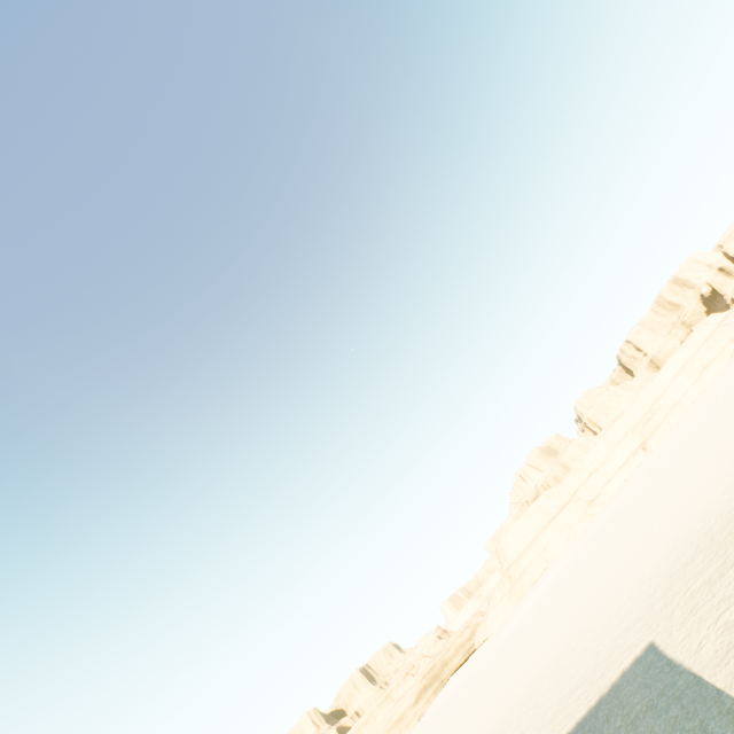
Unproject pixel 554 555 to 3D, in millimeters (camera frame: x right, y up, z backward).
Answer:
(34456, -34667, -67438)

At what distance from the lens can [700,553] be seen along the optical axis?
1513 cm

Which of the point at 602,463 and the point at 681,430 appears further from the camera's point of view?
the point at 602,463

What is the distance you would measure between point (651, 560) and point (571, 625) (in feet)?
28.3

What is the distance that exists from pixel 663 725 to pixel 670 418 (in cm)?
7692

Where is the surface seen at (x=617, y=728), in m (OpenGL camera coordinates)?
(7.40, -10.68, -10.84)

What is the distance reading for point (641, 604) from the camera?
16531mm

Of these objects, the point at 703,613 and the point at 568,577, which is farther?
the point at 568,577

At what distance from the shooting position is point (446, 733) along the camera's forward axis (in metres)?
36.7

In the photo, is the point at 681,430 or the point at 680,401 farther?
the point at 680,401

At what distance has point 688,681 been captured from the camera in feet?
31.4

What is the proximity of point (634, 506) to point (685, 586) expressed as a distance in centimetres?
3189

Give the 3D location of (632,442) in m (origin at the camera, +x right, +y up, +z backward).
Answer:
(53.08, -15.02, -73.38)

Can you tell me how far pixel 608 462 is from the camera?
7562 cm

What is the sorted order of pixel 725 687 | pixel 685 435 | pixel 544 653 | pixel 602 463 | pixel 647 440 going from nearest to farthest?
pixel 725 687
pixel 544 653
pixel 685 435
pixel 647 440
pixel 602 463

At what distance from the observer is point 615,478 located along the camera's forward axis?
7200cm

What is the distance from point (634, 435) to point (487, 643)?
48604 millimetres

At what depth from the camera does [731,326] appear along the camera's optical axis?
7650 cm

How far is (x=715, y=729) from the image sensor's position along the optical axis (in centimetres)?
765

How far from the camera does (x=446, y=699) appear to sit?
62125mm

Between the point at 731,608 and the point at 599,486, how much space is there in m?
75.4

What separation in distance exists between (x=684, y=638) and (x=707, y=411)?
48.7 m

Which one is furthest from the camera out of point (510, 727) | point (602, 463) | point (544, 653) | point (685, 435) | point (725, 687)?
point (602, 463)
